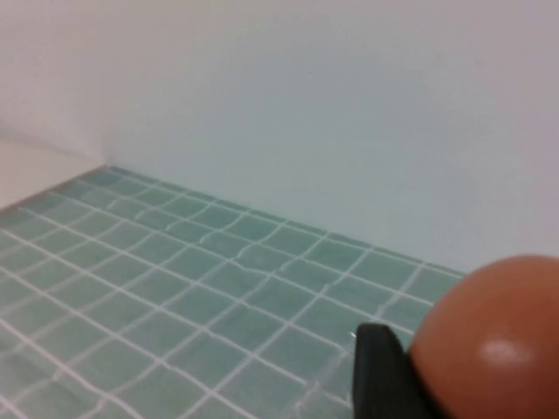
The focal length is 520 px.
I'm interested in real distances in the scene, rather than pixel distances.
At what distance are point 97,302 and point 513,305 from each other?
35.7 centimetres

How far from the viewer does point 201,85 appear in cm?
50.9

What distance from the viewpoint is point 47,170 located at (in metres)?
0.682

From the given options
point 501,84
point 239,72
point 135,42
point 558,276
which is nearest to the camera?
point 558,276

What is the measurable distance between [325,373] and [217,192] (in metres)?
0.284

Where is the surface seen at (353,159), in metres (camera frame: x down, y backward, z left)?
(-0.047, -0.435, -0.067)

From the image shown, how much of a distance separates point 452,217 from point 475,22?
143mm

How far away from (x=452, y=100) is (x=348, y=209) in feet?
0.472

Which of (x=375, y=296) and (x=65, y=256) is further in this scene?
(x=65, y=256)

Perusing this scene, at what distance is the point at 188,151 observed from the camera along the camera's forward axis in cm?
56.8

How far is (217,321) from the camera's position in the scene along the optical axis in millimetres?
374

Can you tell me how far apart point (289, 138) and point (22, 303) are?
256 millimetres

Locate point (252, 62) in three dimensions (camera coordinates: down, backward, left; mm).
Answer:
(-133, -457, 17)

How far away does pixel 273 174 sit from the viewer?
0.506 meters

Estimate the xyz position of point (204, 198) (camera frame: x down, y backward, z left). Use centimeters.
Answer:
(-1.9, -56.5, 7.3)

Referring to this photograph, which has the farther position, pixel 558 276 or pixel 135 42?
pixel 135 42

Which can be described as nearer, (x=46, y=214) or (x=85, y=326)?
(x=85, y=326)

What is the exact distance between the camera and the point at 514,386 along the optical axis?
0.087 m

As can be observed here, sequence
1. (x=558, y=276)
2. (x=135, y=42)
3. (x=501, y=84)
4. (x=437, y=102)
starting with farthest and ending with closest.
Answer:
(x=135, y=42)
(x=437, y=102)
(x=501, y=84)
(x=558, y=276)

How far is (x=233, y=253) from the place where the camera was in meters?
0.451

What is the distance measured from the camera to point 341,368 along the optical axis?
1.083 feet

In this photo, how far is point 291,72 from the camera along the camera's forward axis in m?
0.435

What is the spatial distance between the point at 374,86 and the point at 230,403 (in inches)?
9.57
